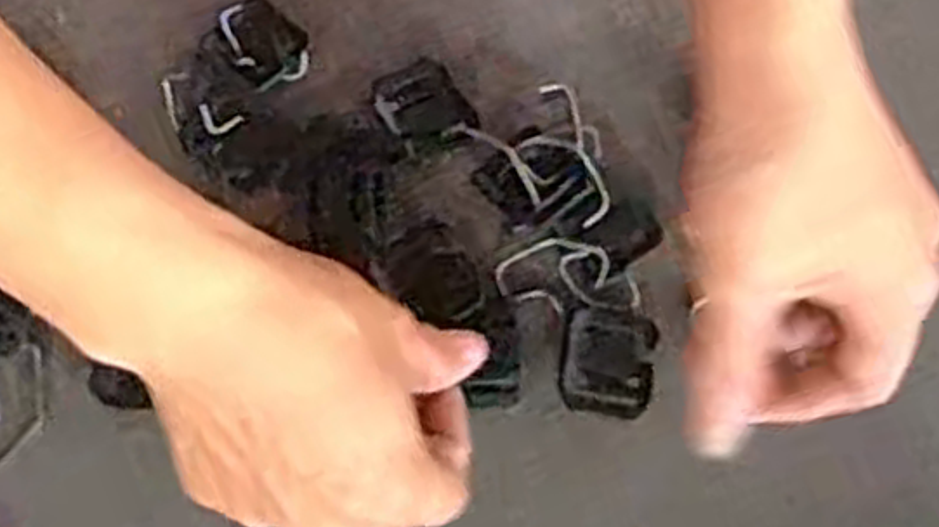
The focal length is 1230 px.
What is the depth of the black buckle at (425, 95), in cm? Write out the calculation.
Endpoints: (400, 68), (445, 143)
Real span: about 3.0 cm
Span in the image = sqrt((445 - 400)^2 + (143 - 68)^2) = 87 px
Depth = focal length * real span / span in the image = 1230 * 3.0 / 87 = 42.4 cm
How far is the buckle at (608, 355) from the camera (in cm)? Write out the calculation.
Endpoints: (609, 305), (609, 418)
Real span: about 3.7 cm
Span in the image = 418 - 305 = 113 px
Depth = focal length * real span / span in the image = 1230 * 3.7 / 113 = 40.3 cm
